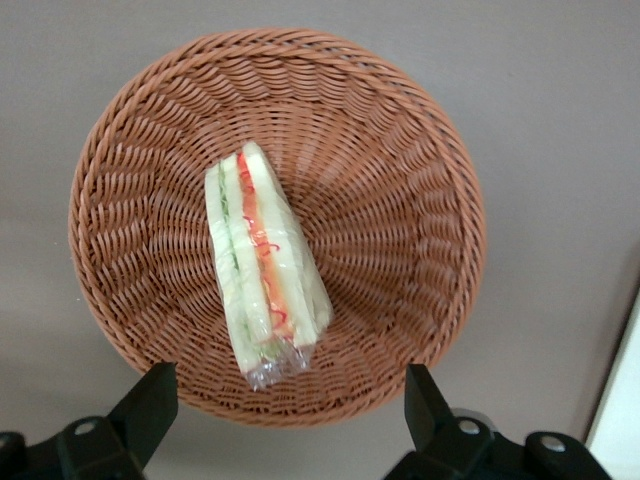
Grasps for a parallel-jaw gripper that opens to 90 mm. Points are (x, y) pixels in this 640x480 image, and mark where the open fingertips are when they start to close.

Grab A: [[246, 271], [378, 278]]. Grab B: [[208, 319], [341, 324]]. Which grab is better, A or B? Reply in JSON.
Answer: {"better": "B", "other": "finger_hits_object"}

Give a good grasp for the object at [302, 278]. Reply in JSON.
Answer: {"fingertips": [[194, 307], [337, 271]]}

